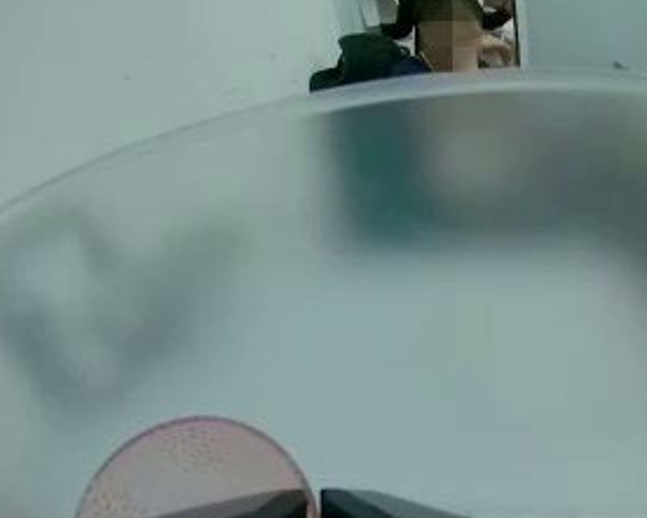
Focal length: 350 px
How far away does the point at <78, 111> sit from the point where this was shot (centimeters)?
Somewhere near 36.3 centimeters.
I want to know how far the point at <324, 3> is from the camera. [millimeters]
It's 1231 millimeters away.
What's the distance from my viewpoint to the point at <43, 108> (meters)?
I'd estimate 0.319 meters.
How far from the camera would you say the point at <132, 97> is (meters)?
That's 0.442 meters.
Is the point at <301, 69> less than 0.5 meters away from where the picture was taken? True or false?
False.
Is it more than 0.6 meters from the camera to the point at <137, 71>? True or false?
False.
